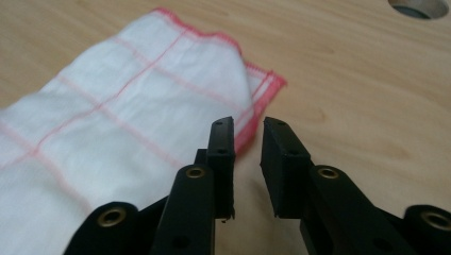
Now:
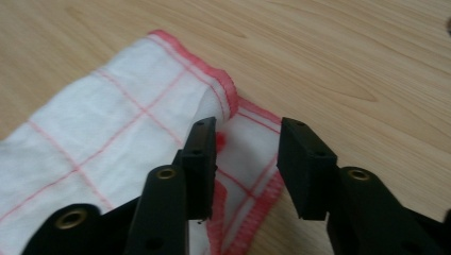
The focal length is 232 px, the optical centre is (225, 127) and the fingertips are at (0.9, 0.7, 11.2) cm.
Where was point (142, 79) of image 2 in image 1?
[147, 42]
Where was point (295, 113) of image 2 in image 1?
[269, 64]
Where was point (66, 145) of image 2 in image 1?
[90, 90]
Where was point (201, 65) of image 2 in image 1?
[194, 30]
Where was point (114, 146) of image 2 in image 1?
[129, 89]
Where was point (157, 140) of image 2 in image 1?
[164, 83]
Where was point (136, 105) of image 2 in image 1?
[145, 60]
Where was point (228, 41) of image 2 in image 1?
[214, 18]
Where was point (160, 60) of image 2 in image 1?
[161, 28]
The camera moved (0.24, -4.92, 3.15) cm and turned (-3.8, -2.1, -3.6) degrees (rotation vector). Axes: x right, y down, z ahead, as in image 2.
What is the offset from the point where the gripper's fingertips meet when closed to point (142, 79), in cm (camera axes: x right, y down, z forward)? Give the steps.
Same point in image 1: (147, 42)
Lens distortion: small
With the camera's turn undone = (147, 42) rotated by (3.8, 2.1, 3.6) degrees = (160, 21)
Shift in y = 21 - 79 = -58 px
Pixels from centre = 21 - 127 = -106 px
Depth = (focal length * move down - pixels from centre * move ahead) / shift = (232 * (-4.92) - (-106) * 3.15) / (-58) = (-1141.44 - (-333.9)) / (-58) = -807.54 / (-58) = 13.9 cm
Right of the camera = (x - centre x) * depth / focal length = (142 - 225) * 13.9 / 232 = -5.0 cm
Down from the camera = (y - centre y) * depth / focal length = (79 - 127) * 13.9 / 232 = -2.9 cm
From the fingertips = (right, down, depth) - fingertips = (-5.0, -2.9, 13.9) - (0.9, 0.7, 11.2) = (-5.9, -3.6, 2.7) cm
Between the fingers? no
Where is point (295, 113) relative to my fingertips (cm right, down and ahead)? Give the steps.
Same point in image 1: (269, 64)
Lens distortion: small
With the camera's turn undone = (269, 64) rotated by (3.8, 2.1, 3.6) degrees = (283, 50)
Shift in y = 50 - 113 = -63 px
Pixels from centre = 50 - 127 = -77 px
Depth = (focal length * move down - pixels from centre * move ahead) / shift = (232 * (-4.92) - (-77) * 3.15) / (-63) = (-1141.44 - (-242.55)) / (-63) = -898.89 / (-63) = 14.3 cm
Right of the camera = (x - centre x) * depth / focal length = (295 - 225) * 14.3 / 232 = 4.3 cm
Down from the camera = (y - centre y) * depth / focal length = (113 - 127) * 14.3 / 232 = -0.9 cm
From the fingertips = (right, down, depth) - fingertips = (4.3, -0.9, 14.3) - (0.9, 0.7, 11.2) = (3.4, -1.6, 3.1) cm
Between the fingers? no
